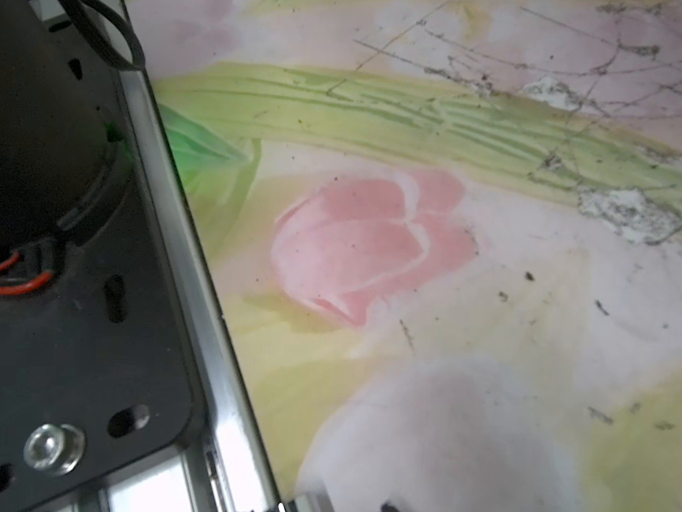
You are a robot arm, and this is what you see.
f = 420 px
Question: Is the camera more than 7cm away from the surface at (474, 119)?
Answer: yes

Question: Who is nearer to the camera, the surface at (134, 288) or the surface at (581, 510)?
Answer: That would be the surface at (581, 510).

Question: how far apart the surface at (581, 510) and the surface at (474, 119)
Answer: 12.0cm

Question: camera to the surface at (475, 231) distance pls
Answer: 13.7cm from the camera.

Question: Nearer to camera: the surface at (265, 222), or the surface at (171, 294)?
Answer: The closer one is the surface at (171, 294).

